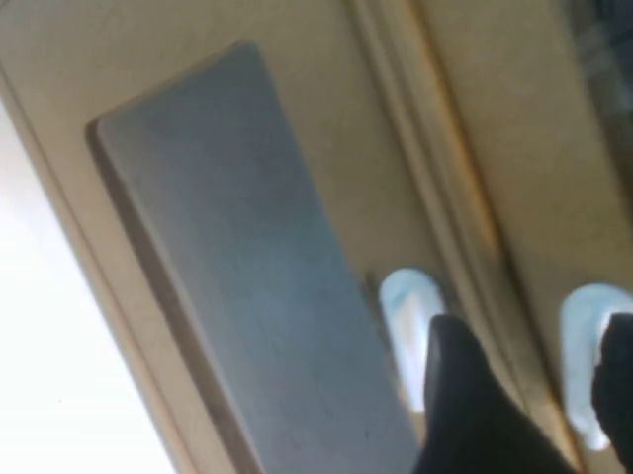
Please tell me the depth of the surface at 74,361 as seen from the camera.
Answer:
Approx. 0.218 meters
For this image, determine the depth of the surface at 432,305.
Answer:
Approx. 0.136 meters
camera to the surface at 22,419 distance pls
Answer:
Approx. 0.198 meters
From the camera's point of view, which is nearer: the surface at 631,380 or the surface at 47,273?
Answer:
The surface at 631,380
